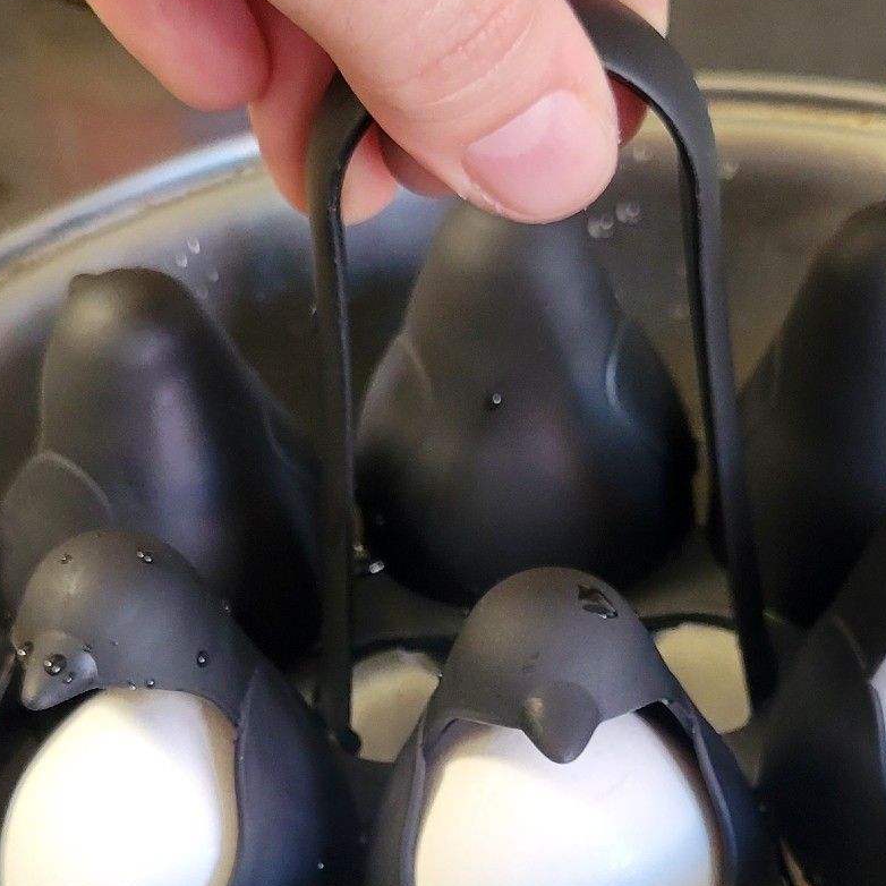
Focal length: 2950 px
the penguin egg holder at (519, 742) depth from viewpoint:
37.4 cm
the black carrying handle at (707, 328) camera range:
40.7 cm
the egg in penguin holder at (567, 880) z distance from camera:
37.1 cm
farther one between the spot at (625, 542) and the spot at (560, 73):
The spot at (625, 542)
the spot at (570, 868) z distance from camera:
37.1 cm
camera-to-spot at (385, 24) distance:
35.7 cm
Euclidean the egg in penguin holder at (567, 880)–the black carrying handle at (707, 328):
8.6 cm
